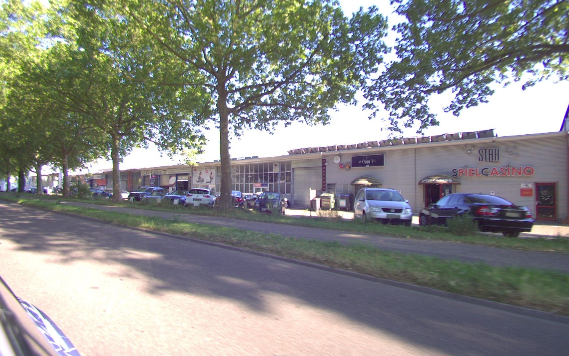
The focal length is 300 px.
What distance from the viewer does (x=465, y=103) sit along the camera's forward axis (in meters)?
11.7

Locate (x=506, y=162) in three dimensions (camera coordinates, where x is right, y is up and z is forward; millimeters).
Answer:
(14694, 933, 19218)

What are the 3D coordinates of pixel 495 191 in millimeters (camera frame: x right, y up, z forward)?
(14215, -927, 19557)

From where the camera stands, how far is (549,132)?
17465 mm

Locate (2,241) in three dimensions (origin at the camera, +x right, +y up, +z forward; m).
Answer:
(-7.99, -1.81, 8.50)

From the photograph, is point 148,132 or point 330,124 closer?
point 330,124

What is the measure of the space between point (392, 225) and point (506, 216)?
10.7 feet

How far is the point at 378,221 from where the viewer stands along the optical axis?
1078 cm

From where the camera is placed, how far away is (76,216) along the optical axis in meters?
16.7

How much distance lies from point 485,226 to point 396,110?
17.6ft

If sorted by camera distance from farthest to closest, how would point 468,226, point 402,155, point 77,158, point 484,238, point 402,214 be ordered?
point 77,158, point 402,155, point 402,214, point 468,226, point 484,238

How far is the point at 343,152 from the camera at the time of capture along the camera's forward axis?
26.5m

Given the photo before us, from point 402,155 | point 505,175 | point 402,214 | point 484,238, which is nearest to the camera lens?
point 484,238

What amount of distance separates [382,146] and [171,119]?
708 inches

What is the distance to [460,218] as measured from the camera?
33.5 feet

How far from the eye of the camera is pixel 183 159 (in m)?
30.1

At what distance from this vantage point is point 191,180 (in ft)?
143

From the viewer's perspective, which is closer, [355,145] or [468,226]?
[468,226]

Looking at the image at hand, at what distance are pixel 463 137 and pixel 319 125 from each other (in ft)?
36.1

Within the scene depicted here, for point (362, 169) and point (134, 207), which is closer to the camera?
point (134, 207)

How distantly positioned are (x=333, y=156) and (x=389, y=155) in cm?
523

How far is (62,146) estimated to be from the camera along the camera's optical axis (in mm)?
34989

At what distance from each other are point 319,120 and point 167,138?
611 inches
